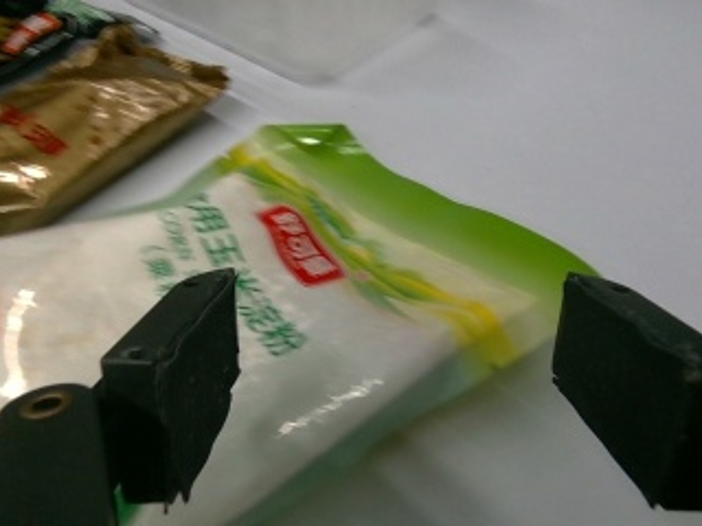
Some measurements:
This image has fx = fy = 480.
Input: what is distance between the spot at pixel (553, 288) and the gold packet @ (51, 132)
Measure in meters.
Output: Somewhere around 0.218 meters.
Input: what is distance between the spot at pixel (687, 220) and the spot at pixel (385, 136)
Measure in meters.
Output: Somewhere around 0.134 meters.
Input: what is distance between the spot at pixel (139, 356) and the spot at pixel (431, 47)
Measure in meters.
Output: Somewhere around 0.278 meters.
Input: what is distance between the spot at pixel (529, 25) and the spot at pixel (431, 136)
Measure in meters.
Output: Somewhere around 0.140 meters.
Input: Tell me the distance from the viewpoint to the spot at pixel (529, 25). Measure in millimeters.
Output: Roughly 306 millimeters from the viewpoint.
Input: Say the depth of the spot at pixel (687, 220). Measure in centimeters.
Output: Around 18.9 centimeters.
